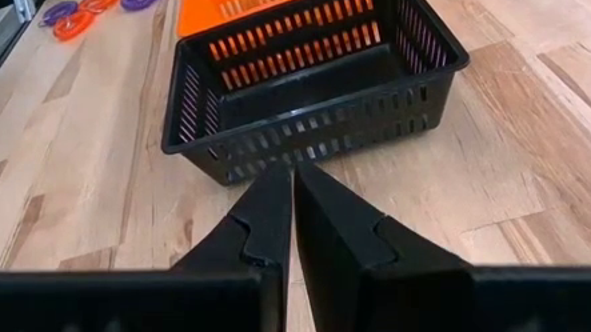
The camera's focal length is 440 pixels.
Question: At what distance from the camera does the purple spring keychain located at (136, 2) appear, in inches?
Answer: It's 20.7 inches away.

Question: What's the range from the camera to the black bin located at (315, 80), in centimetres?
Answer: 30.3 centimetres.

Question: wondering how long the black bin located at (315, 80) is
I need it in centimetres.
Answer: 15.4 centimetres.

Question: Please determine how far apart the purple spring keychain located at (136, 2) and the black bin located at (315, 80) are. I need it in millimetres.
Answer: approx 309 millimetres

